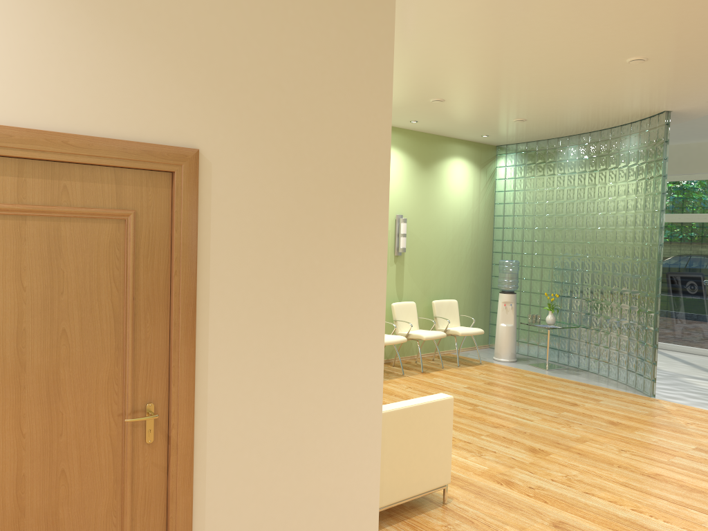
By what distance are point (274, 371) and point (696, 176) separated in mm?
9836

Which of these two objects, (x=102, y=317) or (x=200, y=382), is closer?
(x=102, y=317)

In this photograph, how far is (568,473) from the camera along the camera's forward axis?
477cm

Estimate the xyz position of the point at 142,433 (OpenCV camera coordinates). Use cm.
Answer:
(-81, 64, 234)

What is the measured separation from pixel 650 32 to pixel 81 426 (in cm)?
450

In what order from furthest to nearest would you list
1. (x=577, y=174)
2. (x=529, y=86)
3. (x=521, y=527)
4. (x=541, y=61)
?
1. (x=577, y=174)
2. (x=529, y=86)
3. (x=541, y=61)
4. (x=521, y=527)

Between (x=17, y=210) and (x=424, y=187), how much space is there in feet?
24.4

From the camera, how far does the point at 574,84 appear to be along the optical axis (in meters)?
6.00

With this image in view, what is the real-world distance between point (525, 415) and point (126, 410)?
4.91 metres

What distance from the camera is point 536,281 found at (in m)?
9.47

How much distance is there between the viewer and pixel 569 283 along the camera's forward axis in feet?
29.3

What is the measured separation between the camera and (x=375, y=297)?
3056mm

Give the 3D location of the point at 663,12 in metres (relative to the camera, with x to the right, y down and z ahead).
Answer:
(2.07, -1.69, 4.09)

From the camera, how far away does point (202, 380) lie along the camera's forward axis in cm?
248

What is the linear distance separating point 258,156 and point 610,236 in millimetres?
6800

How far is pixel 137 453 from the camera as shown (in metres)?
2.33

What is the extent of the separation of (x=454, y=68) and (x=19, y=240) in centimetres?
442

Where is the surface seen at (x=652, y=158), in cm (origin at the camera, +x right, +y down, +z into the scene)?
(359, -129, 738)

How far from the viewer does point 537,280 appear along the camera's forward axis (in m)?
9.46

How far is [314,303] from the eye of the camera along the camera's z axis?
282 cm

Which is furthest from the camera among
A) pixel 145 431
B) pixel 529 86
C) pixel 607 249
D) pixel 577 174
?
pixel 577 174

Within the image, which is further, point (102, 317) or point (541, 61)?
point (541, 61)

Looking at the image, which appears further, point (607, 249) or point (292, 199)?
point (607, 249)
